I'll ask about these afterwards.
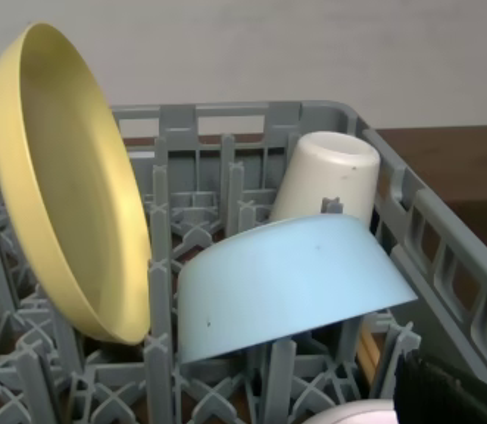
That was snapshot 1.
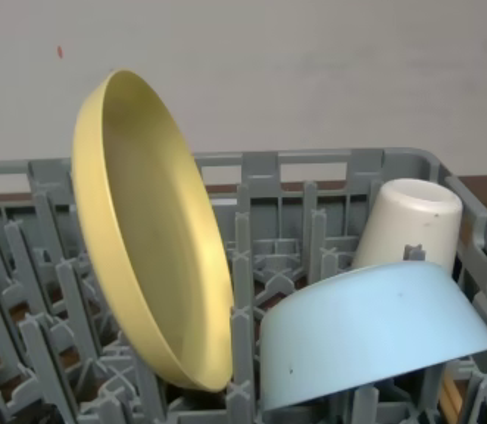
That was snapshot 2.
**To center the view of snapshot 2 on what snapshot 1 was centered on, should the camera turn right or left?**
right

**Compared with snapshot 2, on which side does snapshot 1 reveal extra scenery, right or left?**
right

